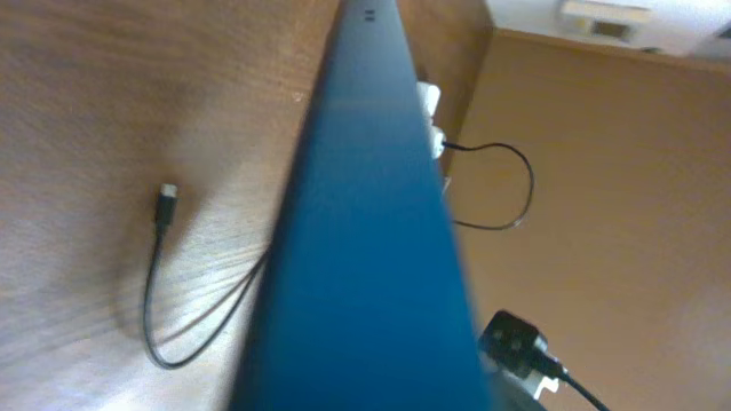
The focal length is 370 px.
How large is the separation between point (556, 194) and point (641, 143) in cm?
18.3

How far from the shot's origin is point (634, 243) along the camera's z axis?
0.755m

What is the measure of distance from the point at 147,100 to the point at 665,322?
95.1 cm

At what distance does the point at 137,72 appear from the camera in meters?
0.196

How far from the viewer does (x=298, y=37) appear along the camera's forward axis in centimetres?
29.3

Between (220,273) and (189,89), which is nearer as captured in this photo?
(189,89)

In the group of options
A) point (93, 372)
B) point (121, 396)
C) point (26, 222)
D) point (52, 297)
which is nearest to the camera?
point (26, 222)

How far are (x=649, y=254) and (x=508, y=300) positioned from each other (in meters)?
0.296

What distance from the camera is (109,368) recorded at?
24.4 cm

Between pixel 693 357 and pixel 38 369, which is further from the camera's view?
pixel 693 357

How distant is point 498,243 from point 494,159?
0.640 feet

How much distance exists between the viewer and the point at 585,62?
778 mm

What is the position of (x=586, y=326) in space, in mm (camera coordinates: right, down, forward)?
(482, 265, 803)

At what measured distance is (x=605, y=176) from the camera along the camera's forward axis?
30.32 inches

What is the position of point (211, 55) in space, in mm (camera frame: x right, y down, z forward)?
(-96, -94, 231)

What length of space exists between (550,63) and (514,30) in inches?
4.40

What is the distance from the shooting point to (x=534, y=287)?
84.1 centimetres

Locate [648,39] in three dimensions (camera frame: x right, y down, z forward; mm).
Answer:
(510, -299, 664)

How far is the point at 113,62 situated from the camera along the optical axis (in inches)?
7.26

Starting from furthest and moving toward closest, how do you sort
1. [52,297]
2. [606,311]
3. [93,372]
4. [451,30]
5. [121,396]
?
[606,311] > [451,30] > [121,396] > [93,372] > [52,297]

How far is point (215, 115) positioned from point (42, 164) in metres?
0.101

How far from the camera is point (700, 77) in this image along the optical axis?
698 mm

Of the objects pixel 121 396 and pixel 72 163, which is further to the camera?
pixel 121 396
